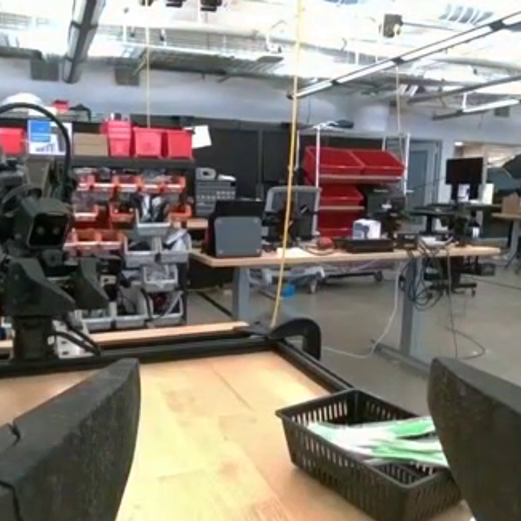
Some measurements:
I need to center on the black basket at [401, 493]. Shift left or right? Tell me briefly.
The lateral correction needed for the black basket at [401, 493] is to the right.

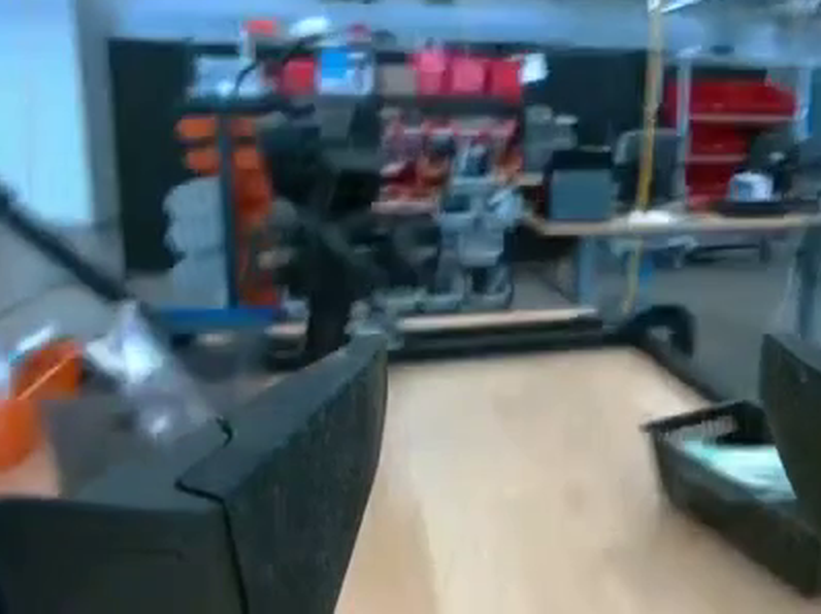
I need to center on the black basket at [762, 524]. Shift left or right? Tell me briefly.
The lateral correction needed for the black basket at [762, 524] is to the right.

